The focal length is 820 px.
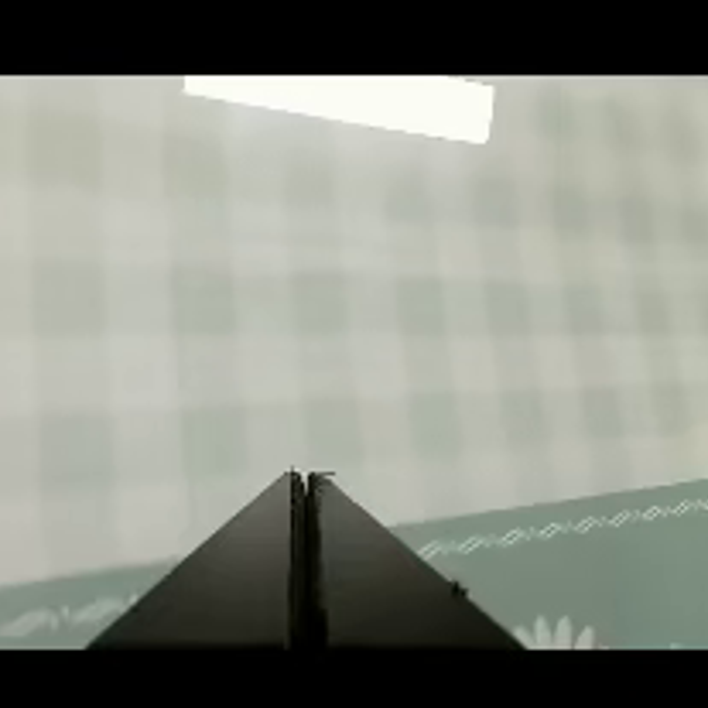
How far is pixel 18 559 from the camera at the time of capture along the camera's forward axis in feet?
1.293

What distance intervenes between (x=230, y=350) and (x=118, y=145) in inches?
5.31

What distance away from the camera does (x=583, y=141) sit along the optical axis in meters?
0.685

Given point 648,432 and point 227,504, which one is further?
point 648,432

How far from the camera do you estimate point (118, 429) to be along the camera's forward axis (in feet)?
1.415

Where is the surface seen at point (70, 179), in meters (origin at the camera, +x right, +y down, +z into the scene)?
(-0.157, -0.097, 0.451)

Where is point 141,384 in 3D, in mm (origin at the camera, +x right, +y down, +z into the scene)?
(-115, 17, 443)

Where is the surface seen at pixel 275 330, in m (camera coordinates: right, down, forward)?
(-0.047, -0.014, 0.494)

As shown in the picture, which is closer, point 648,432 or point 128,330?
point 128,330

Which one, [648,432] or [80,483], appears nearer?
[80,483]

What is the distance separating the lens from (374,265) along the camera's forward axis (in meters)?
0.544

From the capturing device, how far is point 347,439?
0.501 metres

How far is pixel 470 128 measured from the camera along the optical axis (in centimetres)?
62.2

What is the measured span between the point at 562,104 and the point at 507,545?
0.367 metres

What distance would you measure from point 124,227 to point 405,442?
0.705 feet

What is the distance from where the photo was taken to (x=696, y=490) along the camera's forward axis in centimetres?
64.9

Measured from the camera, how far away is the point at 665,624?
0.599m

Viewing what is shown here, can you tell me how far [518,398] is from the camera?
577mm

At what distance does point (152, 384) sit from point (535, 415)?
0.900 ft

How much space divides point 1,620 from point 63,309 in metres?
0.159

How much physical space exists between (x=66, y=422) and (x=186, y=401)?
0.066m
